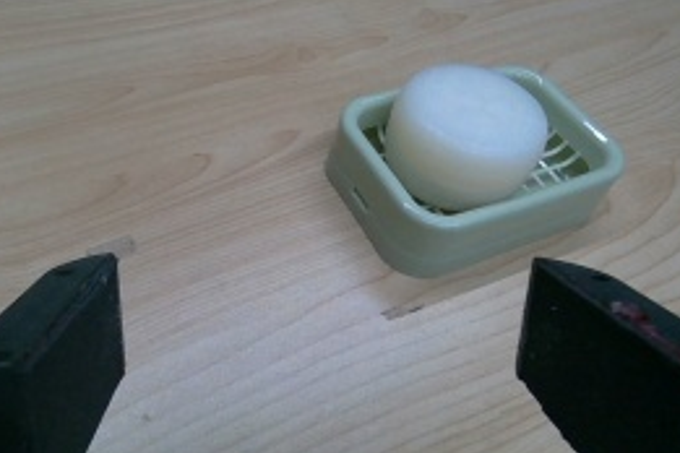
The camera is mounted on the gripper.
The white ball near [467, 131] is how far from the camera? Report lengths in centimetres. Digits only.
23.0
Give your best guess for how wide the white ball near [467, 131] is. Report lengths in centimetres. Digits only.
6.5
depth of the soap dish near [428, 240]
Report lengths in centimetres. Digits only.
23.1
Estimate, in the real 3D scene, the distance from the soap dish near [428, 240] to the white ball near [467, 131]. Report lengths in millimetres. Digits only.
47
